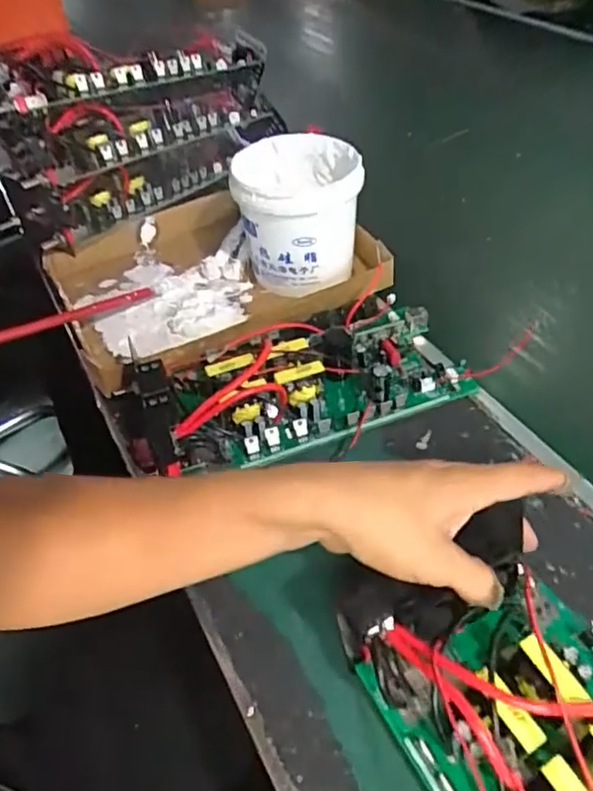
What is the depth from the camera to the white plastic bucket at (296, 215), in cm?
60.9
